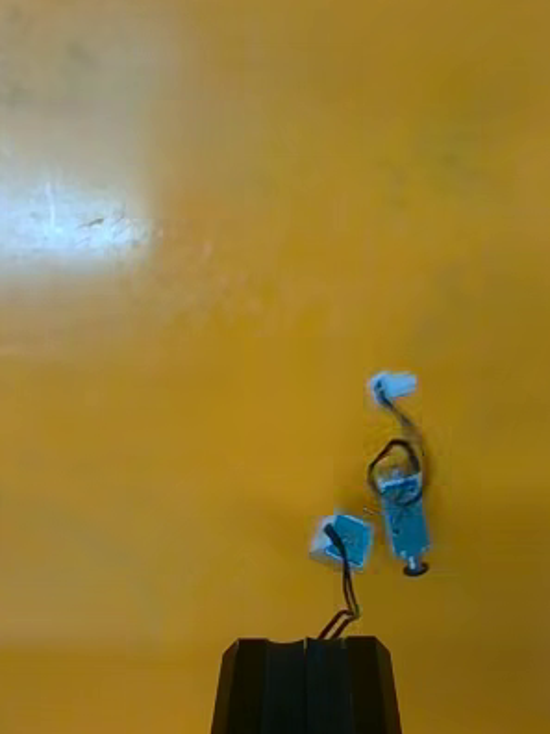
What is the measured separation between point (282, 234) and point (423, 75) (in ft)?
0.176

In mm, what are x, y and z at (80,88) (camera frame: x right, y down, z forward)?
(-49, -70, 181)

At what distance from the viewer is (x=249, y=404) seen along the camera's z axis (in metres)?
0.193

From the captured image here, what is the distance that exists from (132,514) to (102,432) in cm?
2.3

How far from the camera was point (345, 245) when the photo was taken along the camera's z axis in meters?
0.185

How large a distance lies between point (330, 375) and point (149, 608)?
0.265ft

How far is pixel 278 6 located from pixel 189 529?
0.137 m

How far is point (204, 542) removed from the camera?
0.200 meters

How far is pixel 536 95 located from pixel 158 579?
161mm

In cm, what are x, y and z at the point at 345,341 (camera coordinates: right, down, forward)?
(1.8, -0.7, 18.9)

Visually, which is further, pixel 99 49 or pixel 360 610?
pixel 360 610

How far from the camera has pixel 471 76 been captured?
176 mm

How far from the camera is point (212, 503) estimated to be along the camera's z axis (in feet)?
0.648

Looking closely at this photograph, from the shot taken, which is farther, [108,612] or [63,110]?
[108,612]

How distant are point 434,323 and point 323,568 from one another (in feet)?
0.237

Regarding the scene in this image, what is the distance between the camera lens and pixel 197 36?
6.99 inches

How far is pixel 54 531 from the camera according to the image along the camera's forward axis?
0.659 ft

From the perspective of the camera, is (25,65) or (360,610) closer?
(25,65)

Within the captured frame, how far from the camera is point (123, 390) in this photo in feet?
0.635

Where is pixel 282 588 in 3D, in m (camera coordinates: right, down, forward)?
(0.002, 0.059, 0.201)

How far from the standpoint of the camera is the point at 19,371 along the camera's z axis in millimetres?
194
